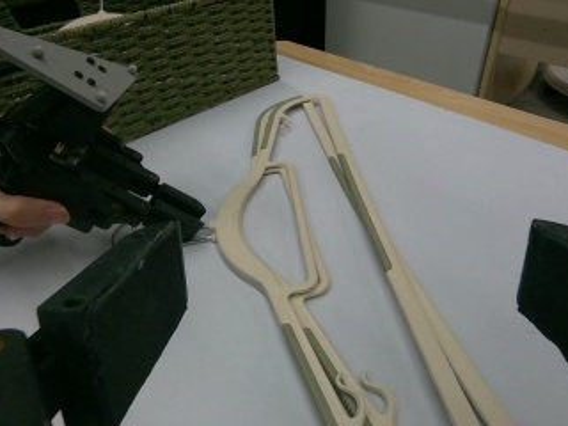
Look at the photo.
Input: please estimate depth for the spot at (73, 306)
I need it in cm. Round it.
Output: 6 centimeters.
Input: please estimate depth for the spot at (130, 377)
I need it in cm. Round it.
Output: 7 centimeters.
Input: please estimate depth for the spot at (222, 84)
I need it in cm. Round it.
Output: 48 centimeters.
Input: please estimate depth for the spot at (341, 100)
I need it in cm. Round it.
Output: 47 centimeters.
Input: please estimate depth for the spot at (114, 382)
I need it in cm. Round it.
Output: 7 centimeters.
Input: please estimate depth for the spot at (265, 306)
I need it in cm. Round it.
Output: 26 centimeters.
